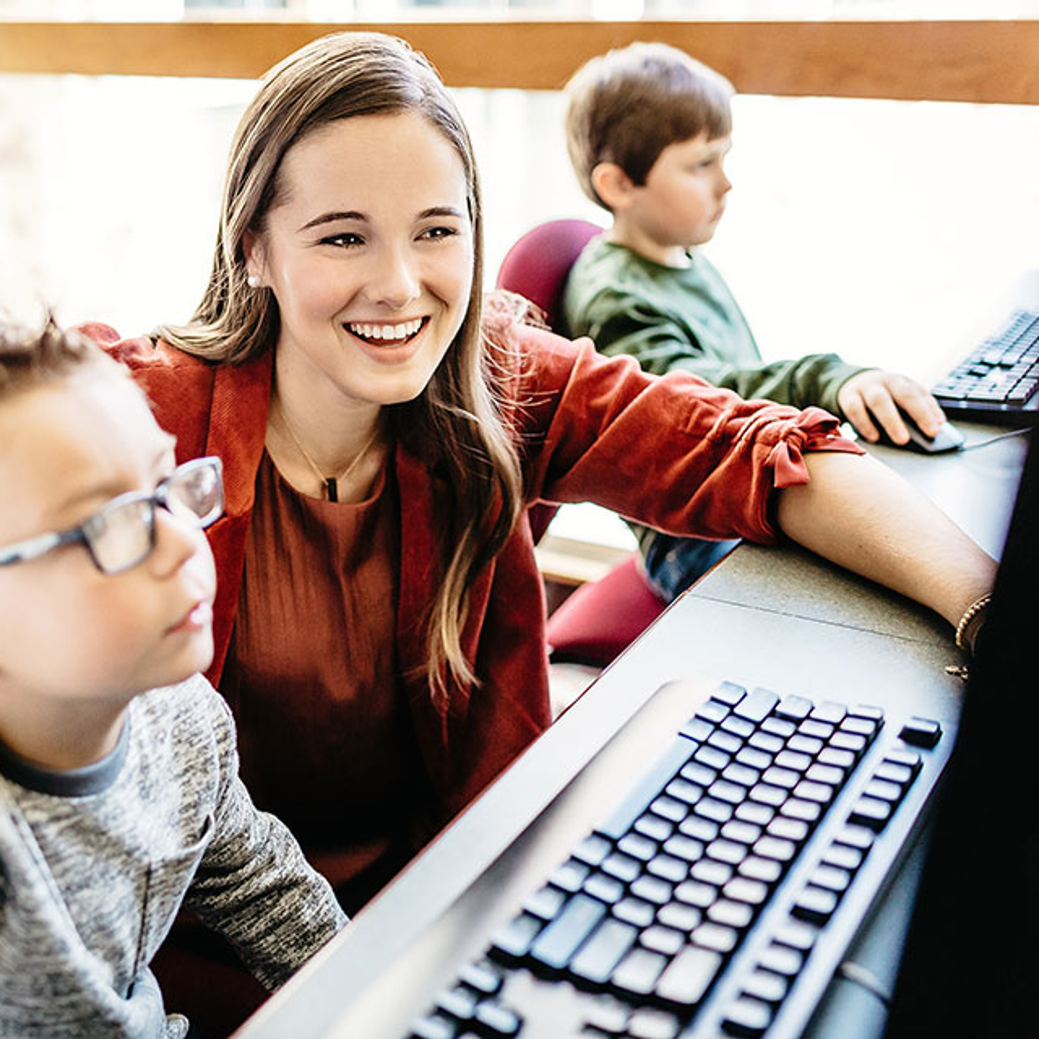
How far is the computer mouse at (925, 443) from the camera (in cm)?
134.6
